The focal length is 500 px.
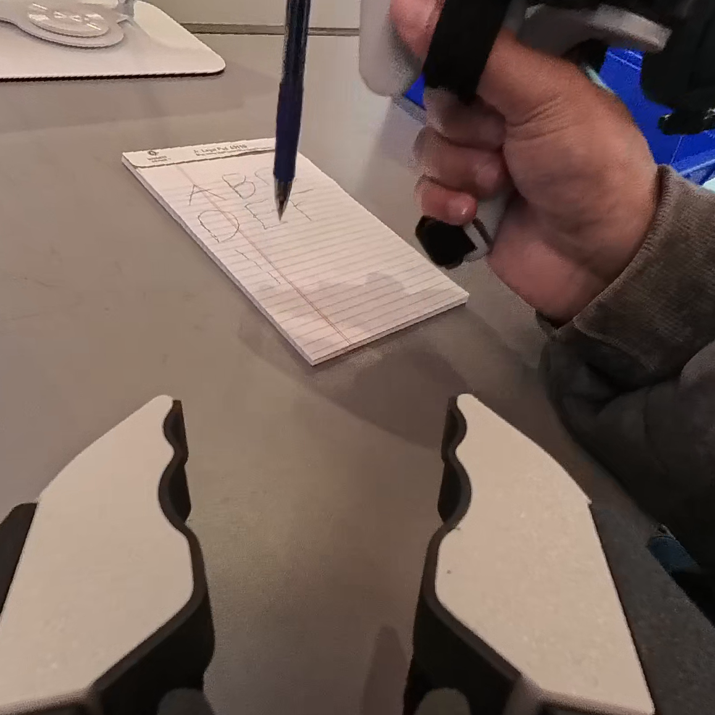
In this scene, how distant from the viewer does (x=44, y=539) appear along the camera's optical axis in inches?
2.89

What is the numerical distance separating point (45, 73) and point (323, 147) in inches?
8.26

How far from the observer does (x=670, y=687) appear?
5.8cm

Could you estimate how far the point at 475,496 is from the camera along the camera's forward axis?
0.293ft

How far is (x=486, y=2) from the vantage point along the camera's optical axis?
0.650 ft

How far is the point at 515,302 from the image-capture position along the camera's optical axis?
0.346 metres

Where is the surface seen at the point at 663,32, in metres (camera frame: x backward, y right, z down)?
(-0.207, 0.107, -0.112)

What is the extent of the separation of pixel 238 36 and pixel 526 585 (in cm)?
62.8

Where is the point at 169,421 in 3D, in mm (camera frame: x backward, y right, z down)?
(-108, -43, 15)

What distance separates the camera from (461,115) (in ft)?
0.757

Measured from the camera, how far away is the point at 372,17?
0.693 ft

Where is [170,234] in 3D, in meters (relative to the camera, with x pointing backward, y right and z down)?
(-0.297, -0.111, -0.068)

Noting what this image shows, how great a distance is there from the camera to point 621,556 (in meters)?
0.078

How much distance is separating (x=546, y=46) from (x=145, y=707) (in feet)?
0.825

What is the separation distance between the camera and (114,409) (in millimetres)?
200

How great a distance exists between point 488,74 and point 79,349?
19.9 cm

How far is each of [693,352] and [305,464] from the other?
17.5cm
